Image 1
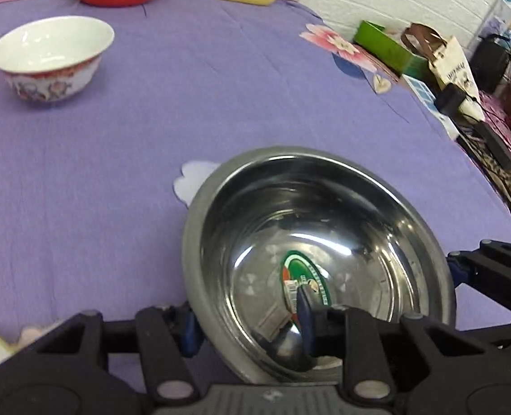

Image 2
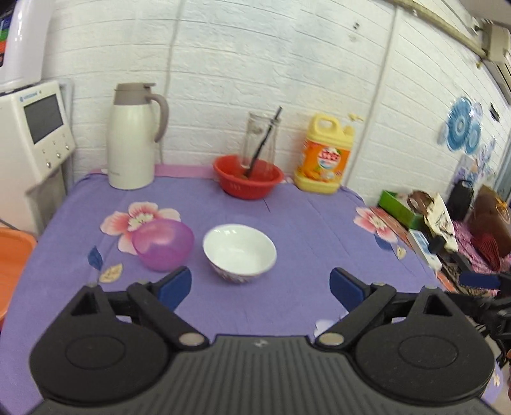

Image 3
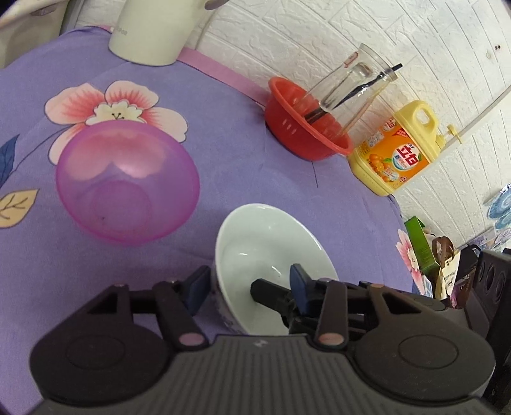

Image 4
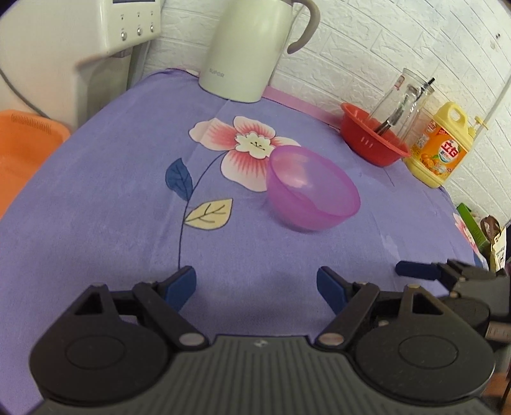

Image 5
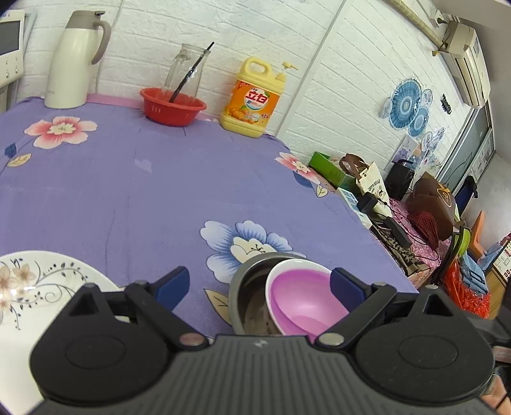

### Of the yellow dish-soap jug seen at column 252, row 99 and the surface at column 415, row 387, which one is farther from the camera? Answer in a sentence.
The yellow dish-soap jug seen at column 252, row 99 is the more distant one.

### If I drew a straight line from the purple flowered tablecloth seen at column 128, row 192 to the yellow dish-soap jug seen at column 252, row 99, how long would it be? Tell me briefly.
Around 0.477 meters.

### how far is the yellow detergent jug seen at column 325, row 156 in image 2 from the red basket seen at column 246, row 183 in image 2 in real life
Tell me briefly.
Around 0.259 meters, point to point.

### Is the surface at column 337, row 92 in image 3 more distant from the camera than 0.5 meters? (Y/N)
N

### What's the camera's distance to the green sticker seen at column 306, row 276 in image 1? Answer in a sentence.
The camera is 0.173 meters from the green sticker seen at column 306, row 276 in image 1.

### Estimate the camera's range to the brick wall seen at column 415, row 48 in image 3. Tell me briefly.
Roughly 0.331 meters.

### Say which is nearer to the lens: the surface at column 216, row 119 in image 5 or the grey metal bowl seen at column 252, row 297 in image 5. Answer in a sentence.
I'd say the grey metal bowl seen at column 252, row 297 in image 5.

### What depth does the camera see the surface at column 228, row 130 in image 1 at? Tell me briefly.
Its depth is about 0.273 meters.

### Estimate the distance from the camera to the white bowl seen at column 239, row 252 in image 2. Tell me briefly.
0.397 meters or so.

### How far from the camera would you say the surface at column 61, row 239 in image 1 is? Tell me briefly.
Roughly 0.172 meters.

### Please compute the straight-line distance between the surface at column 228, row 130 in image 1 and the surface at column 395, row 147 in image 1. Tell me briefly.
Best guess: 0.184 meters.

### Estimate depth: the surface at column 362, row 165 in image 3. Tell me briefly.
Roughly 0.473 meters.

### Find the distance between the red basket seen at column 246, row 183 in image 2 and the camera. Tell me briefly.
Around 0.530 meters.

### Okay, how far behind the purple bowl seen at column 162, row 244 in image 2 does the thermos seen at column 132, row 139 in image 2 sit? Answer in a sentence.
The thermos seen at column 132, row 139 in image 2 is 0.071 meters farther back.

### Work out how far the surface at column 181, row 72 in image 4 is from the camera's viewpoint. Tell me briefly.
Looks like 0.400 meters.

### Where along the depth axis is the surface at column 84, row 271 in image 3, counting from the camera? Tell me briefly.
Around 0.117 meters.

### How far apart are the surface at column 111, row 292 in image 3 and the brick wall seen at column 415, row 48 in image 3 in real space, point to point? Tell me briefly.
They're about 0.592 meters apart.

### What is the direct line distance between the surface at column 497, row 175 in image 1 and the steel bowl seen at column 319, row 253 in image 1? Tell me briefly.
roughly 0.625 meters

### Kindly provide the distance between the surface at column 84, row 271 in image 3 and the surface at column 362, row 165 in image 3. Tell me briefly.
~0.501 meters

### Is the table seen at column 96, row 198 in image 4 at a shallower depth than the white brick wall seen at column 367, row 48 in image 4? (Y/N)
Y

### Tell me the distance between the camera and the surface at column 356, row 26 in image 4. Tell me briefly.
That's 0.370 meters.

